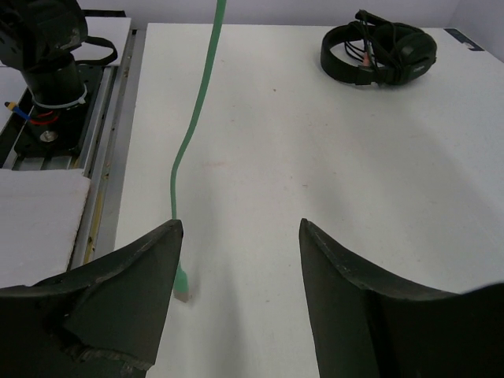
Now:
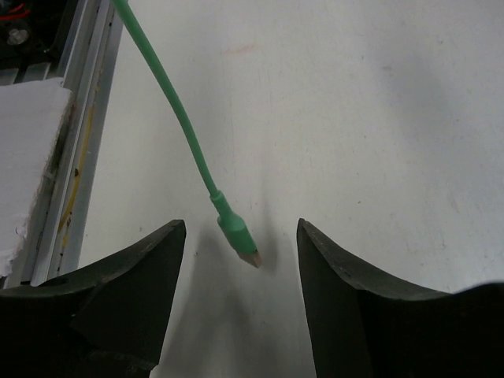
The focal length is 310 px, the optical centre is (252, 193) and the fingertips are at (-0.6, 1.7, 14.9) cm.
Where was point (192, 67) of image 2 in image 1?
[182, 172]
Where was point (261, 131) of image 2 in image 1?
[229, 219]
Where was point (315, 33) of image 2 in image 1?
[263, 158]
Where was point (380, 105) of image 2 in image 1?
[301, 208]
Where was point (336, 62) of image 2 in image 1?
[276, 179]
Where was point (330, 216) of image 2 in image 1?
[272, 273]
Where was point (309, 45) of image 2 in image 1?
[260, 166]
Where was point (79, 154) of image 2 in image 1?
[93, 226]
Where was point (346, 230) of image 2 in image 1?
[281, 281]
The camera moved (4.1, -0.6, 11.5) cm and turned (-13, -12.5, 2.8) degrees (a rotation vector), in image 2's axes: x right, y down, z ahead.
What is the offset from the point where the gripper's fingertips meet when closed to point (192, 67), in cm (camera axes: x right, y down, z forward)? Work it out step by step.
Same point in image 1: (182, 172)
Lens distortion: small
With the camera's turn undone = (182, 172) rotated by (13, 12.5, -2.8) degrees = (247, 102)
Disparity in x = 247 - 192 = 55 px
Pixels from centre = 247 - 252 = -5 px
Depth = (focal length * move right - pixels from centre * move ahead) / disparity = (310 * 4.1 - (-5) * 11.5) / 55 = (1271 - (-57.5)) / 55 = 1328.5 / 55 = 24.2 cm
Right of the camera ~ -4.7 cm
Down from the camera ~ -10.0 cm
From the fingertips = (right, down, depth) - fingertips = (-4.7, -10.0, 24.2) - (-0.6, 1.7, 14.9) = (-4.1, -11.7, 9.3) cm
Would closing now pinch that exact spot? no
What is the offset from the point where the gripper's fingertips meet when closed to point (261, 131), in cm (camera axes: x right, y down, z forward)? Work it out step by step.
Same point in image 1: (229, 219)
Lens distortion: small
With the camera's turn undone = (229, 219) rotated by (13, 12.5, -2.8) degrees = (297, 147)
Disparity in x = 297 - 261 = 36 px
Pixels from centre = 297 - 252 = 45 px
Depth = (focal length * move right - pixels from centre * move ahead) / disparity = (310 * 4.1 - 45 * 11.5) / 36 = (1271 - 517.5) / 36 = 753.5 / 36 = 20.9 cm
Right of the camera = (x - centre x) * depth / focal length = (261 - 252) * 20.9 / 310 = 0.6 cm
Down from the camera = (y - centre y) * depth / focal length = (131 - 193) * 20.9 / 310 = -4.2 cm
From the fingertips = (right, down, depth) - fingertips = (0.6, -4.2, 20.9) - (-0.6, 1.7, 14.9) = (1.2, -5.9, 6.0) cm
Would closing now pinch that exact spot? no
